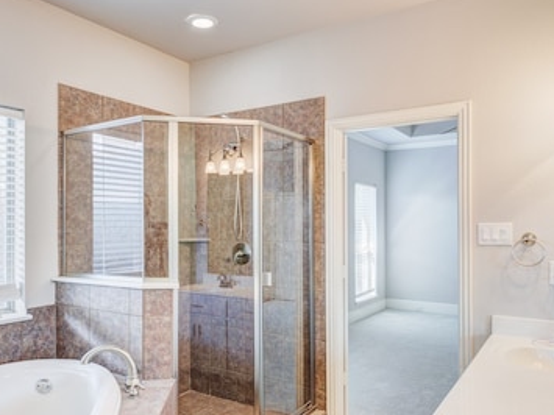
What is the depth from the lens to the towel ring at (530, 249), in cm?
227.5
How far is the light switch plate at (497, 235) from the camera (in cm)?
236.3
